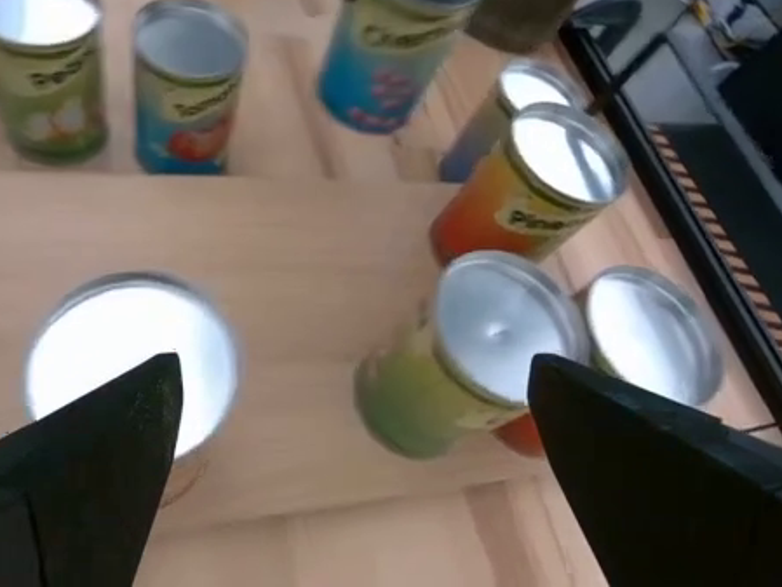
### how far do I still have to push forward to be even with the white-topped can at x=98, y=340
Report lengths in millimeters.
72

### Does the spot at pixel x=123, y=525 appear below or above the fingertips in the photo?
below

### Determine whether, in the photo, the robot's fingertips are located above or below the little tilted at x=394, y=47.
below

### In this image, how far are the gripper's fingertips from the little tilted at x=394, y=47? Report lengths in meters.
0.242

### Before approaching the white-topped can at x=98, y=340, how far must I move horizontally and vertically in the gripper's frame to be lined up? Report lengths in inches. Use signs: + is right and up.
(-3.2, -1.2)

